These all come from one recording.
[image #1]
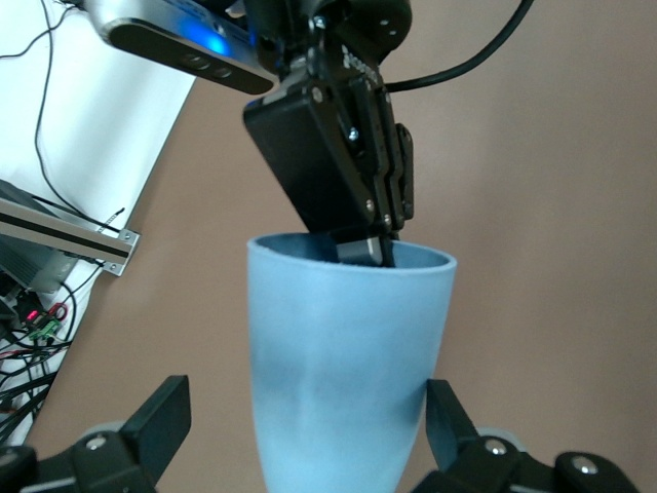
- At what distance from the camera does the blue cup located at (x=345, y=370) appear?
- Approximately 14.2 centimeters
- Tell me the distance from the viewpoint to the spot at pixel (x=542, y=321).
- Approximately 55.0 centimeters
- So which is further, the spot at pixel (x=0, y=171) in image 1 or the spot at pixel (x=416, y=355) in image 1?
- The spot at pixel (x=0, y=171) in image 1
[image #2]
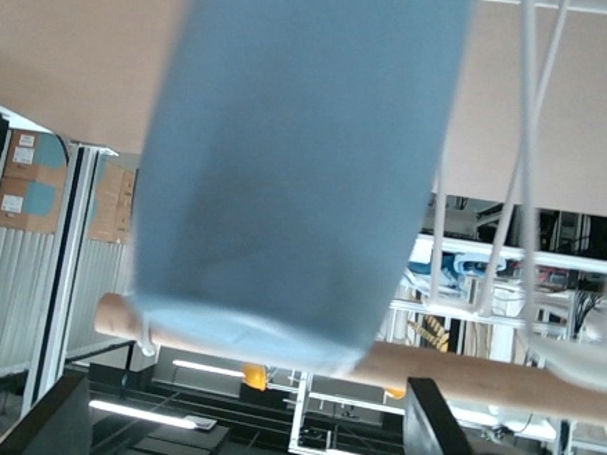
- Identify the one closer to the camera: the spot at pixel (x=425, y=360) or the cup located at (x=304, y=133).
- The cup located at (x=304, y=133)
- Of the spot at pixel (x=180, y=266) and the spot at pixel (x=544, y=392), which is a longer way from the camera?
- The spot at pixel (x=544, y=392)
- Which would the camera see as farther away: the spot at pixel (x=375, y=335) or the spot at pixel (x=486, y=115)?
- The spot at pixel (x=486, y=115)
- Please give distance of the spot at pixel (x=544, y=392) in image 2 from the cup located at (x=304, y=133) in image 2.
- Approximately 10.3 centimeters
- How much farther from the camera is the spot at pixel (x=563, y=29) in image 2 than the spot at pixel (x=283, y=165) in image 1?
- 12.9 centimeters
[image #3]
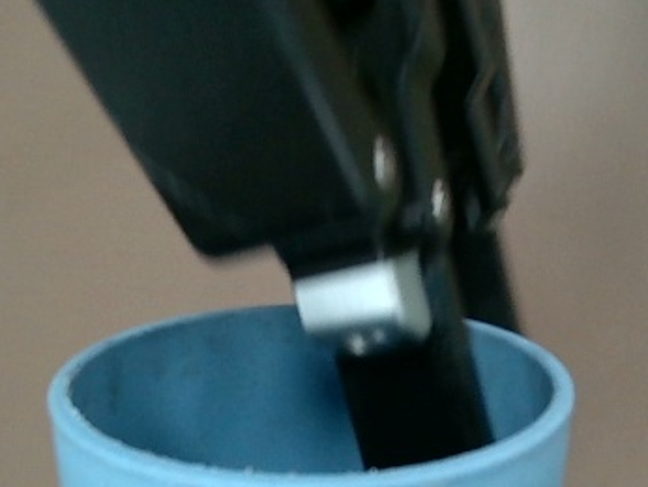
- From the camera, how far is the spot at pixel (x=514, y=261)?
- Approximately 54.1 centimeters
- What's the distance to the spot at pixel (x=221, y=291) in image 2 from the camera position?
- Approximately 11.8 centimeters
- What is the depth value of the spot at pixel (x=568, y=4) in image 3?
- Approximately 57.4 centimeters
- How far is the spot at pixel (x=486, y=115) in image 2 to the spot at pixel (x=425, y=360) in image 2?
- Approximately 33.5 centimeters
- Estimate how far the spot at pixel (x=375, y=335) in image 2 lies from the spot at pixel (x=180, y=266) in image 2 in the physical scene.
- Approximately 5.0 centimeters
